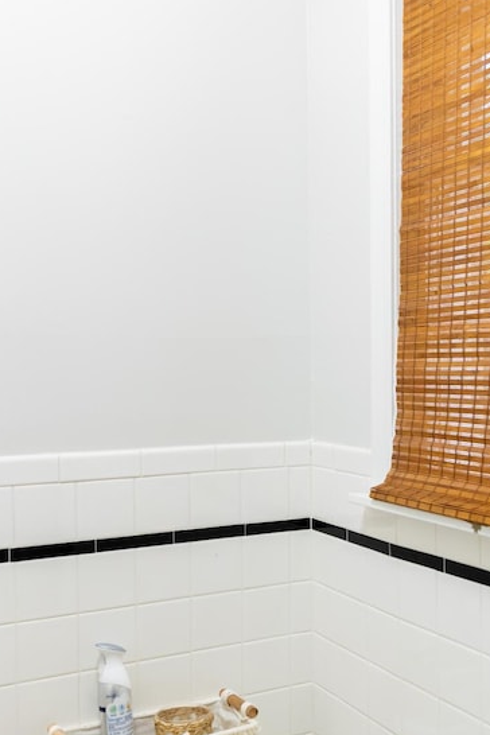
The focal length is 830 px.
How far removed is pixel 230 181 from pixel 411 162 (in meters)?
0.42

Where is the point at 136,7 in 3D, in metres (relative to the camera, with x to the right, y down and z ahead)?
(-0.20, -0.68, 1.62)

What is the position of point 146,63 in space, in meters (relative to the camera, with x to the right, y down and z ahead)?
(-0.18, -0.57, 1.63)

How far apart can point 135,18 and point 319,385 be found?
79 cm

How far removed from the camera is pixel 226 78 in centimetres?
170

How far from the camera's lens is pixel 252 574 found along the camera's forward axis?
170 centimetres

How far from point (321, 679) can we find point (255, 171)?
3.49 ft

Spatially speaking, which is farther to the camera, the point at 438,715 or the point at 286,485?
the point at 286,485

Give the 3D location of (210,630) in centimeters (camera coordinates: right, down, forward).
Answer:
(-7, 52, 165)

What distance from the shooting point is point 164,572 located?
1611 mm

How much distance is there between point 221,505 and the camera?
5.48ft

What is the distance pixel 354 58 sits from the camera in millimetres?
1599

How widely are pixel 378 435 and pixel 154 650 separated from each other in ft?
1.97

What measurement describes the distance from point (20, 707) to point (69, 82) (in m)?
1.12

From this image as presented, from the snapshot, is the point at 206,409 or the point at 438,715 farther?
the point at 206,409

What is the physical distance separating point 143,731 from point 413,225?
106 centimetres

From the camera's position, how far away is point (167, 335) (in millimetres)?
1636

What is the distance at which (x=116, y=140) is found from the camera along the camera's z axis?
1.60 meters

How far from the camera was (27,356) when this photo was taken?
1522mm

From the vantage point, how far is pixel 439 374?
1350 millimetres
